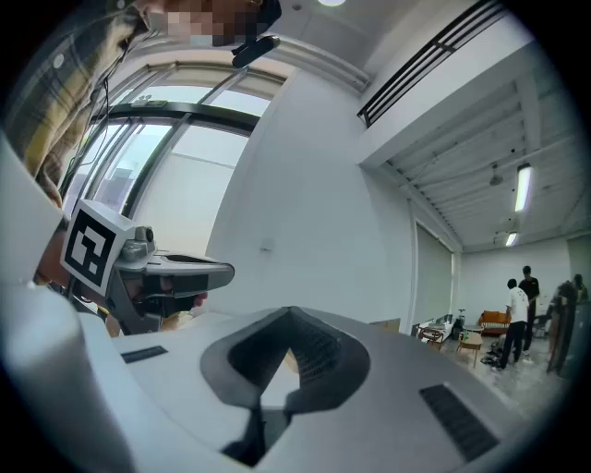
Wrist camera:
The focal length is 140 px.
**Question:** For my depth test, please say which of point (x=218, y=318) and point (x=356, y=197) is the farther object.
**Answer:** point (x=356, y=197)

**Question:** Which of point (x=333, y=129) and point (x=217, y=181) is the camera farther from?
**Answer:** point (x=333, y=129)

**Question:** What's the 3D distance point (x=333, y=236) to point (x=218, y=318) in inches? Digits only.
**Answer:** 39.0

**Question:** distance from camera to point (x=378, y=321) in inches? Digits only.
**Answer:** 44.6

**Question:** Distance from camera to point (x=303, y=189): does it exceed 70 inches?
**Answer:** no

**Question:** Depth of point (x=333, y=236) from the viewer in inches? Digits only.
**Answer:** 43.8

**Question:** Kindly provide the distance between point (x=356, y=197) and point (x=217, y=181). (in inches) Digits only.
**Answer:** 53.2

